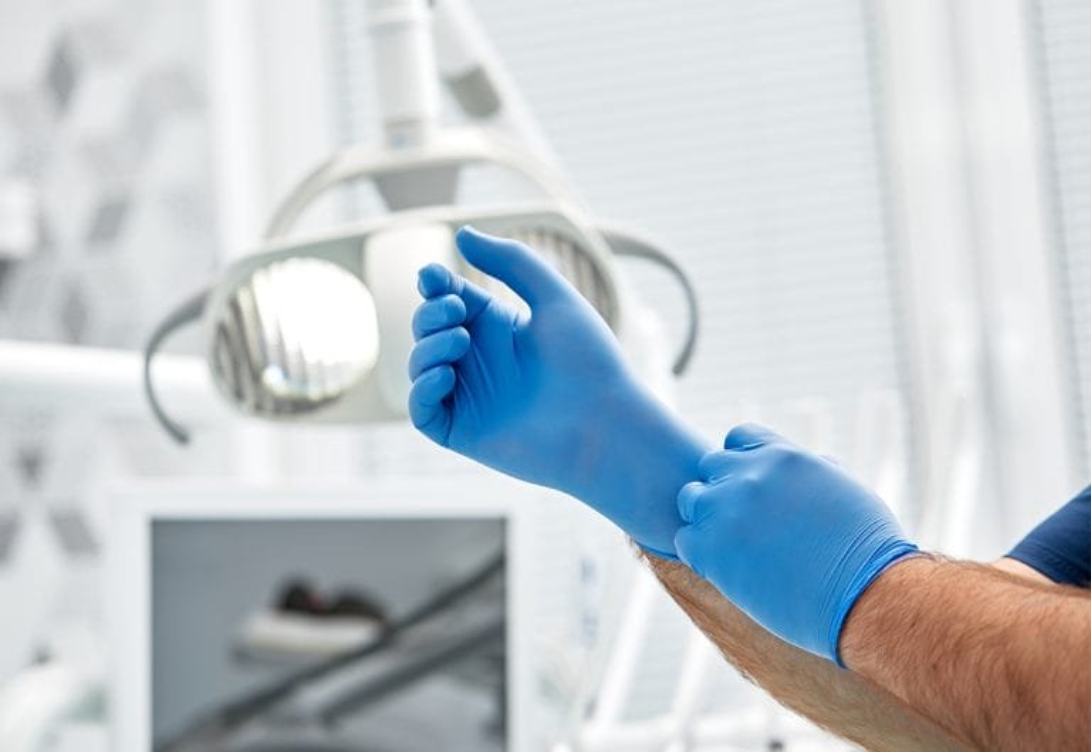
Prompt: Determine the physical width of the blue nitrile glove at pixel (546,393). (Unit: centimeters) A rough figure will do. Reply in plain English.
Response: Close to 10 cm.

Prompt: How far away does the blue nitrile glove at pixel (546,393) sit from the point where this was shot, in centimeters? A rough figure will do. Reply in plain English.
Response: About 108 cm from the camera.

